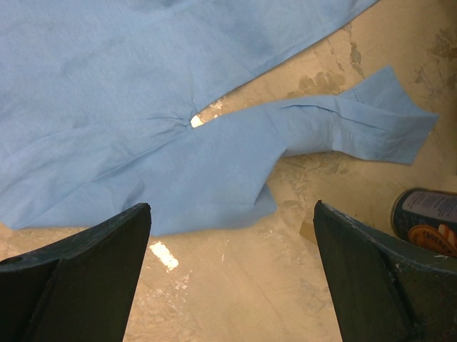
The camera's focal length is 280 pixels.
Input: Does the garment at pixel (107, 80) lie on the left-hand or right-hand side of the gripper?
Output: left
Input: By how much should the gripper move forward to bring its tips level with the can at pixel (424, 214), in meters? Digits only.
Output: 0.082
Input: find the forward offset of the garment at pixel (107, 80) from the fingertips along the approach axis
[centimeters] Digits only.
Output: 16.4
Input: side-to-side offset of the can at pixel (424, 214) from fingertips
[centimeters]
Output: right: 21.2
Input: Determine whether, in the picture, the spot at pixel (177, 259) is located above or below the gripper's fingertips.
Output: below
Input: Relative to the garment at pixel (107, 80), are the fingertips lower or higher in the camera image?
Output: lower
